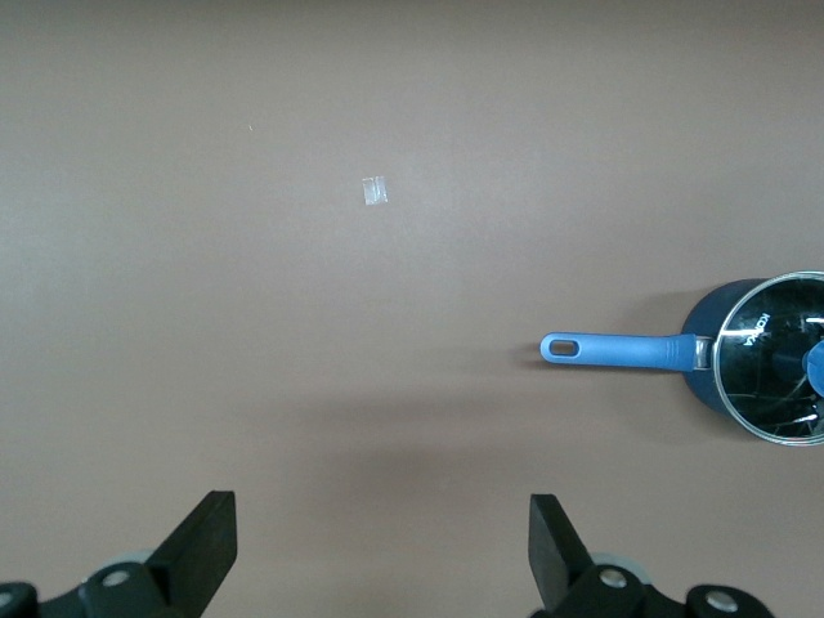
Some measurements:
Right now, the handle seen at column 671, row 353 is 40.9 cm from the gripper tips.
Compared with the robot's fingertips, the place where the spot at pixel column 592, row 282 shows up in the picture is higher.
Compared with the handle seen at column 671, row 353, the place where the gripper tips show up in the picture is lower.
